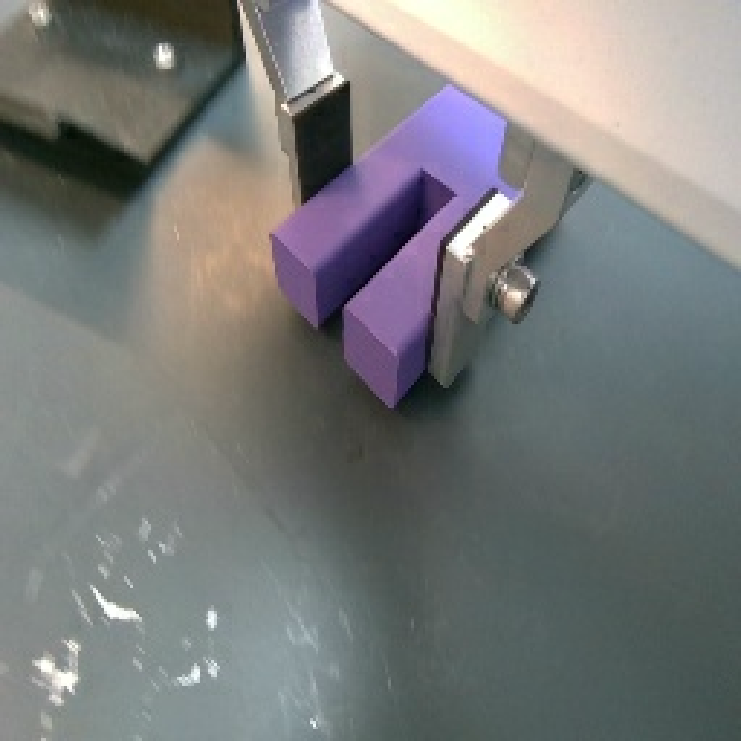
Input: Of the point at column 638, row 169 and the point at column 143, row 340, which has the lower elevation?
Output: the point at column 143, row 340
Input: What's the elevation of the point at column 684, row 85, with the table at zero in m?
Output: ~0.088 m
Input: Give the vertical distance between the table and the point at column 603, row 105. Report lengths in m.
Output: ~0.084 m
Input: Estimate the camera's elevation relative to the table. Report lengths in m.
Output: ~0.120 m
